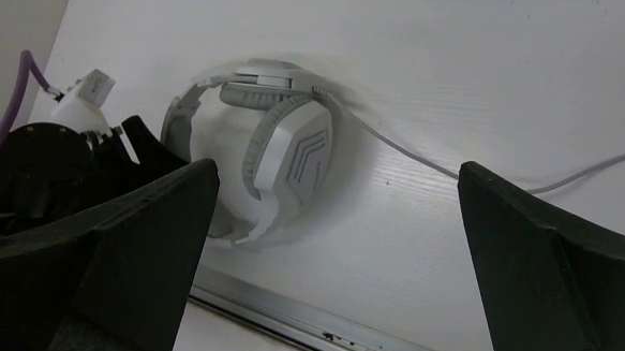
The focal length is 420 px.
Point to the headphones.
(291,151)
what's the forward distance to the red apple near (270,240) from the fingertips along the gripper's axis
Red apple not found
